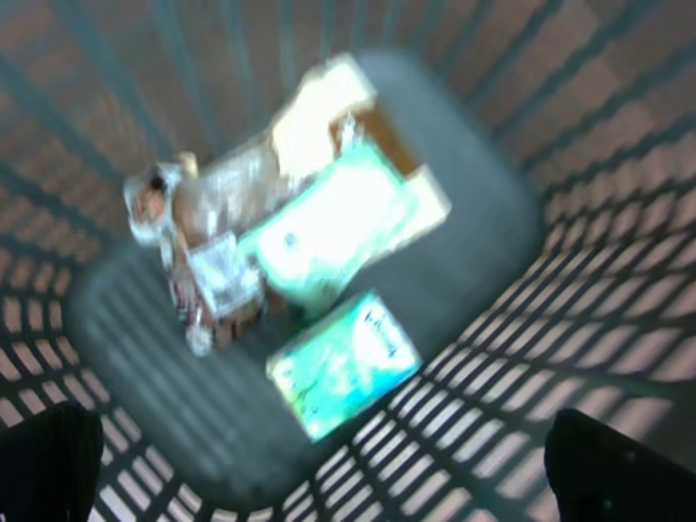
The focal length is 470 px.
Q1. Of the point at <395, 393> and the point at <289, 29>, which lies nearer to the camera?
A1. the point at <289, 29>

Q2. Of the point at <264, 261> and the point at <680, 363>, which lies nearer to the camera?
A2. the point at <680, 363>

Q3. How far back from the lens is the point at <90, 222>, in centimeters?
A3. 30.1 centimeters

